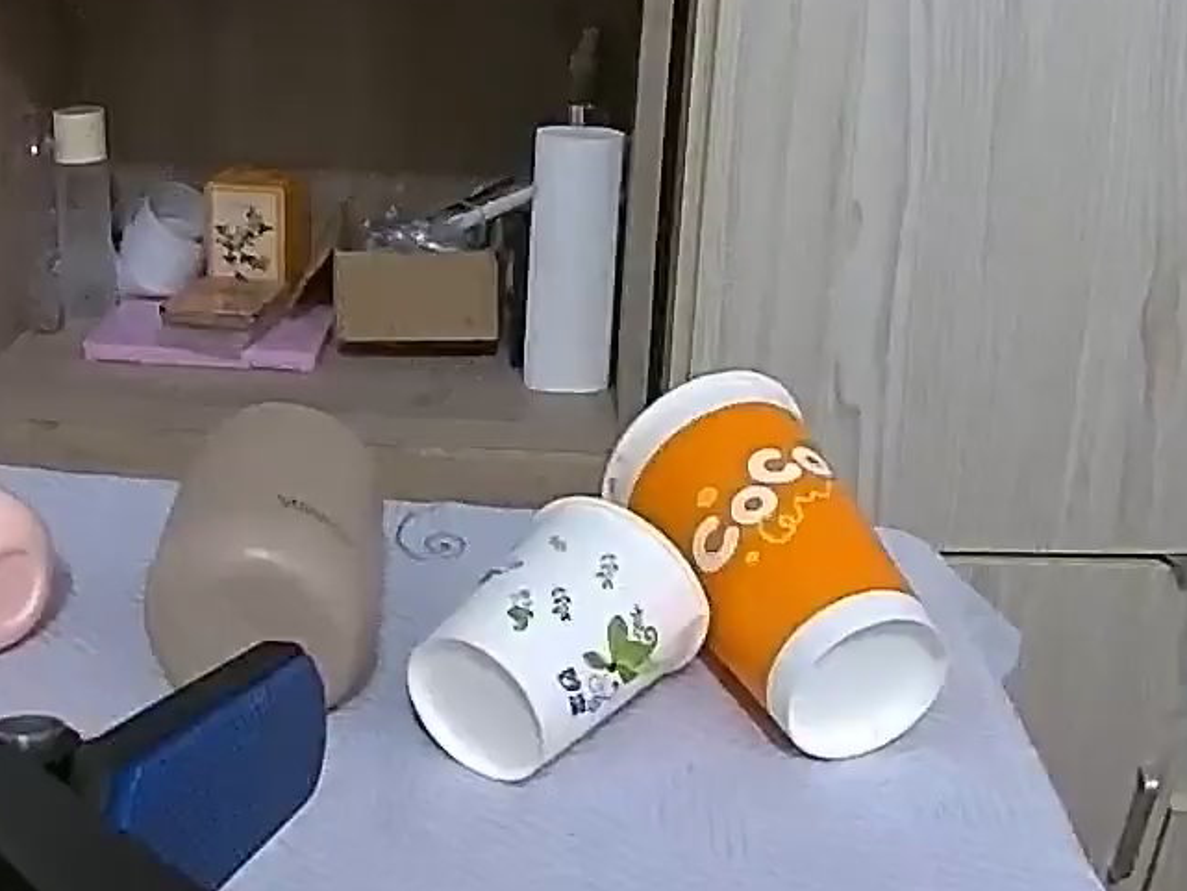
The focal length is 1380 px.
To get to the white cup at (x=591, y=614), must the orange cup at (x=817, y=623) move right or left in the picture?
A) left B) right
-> A) left
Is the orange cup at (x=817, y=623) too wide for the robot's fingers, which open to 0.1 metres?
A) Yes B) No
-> B) No
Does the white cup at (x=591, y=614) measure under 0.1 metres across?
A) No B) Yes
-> B) Yes
